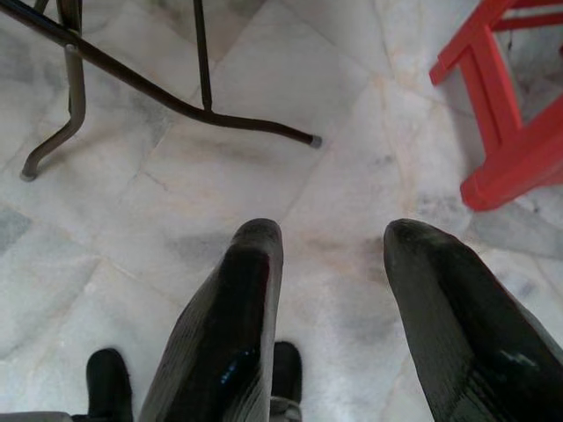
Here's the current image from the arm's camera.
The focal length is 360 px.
- Tell me which of the point at [169, 73] and the point at [76, 309] sits nearer to the lens.
- the point at [76, 309]
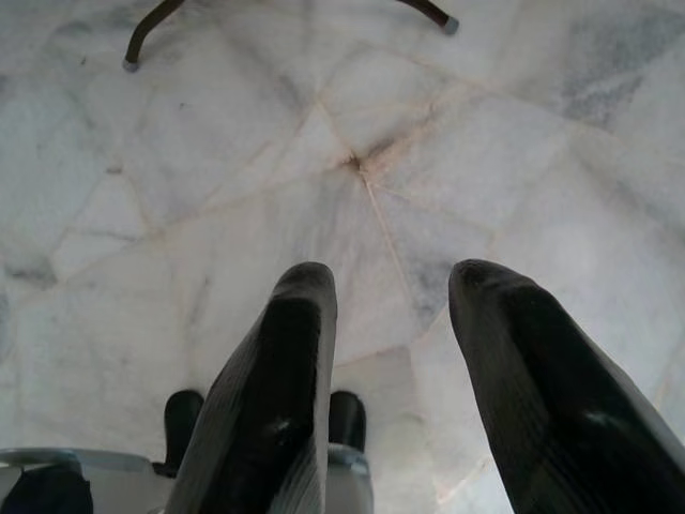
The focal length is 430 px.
- Tell me which of the point at [97, 81] and the point at [537, 125] sits nearer to the lens.
- the point at [537, 125]
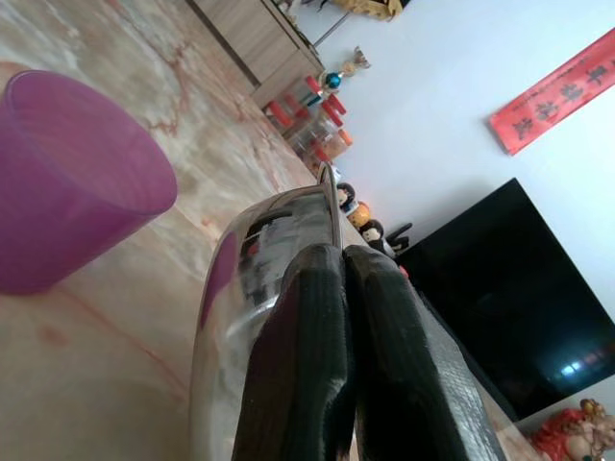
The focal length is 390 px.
- Tell me which of the point at [72, 234] and the point at [16, 297] sits nearer to the lens.
- the point at [72, 234]
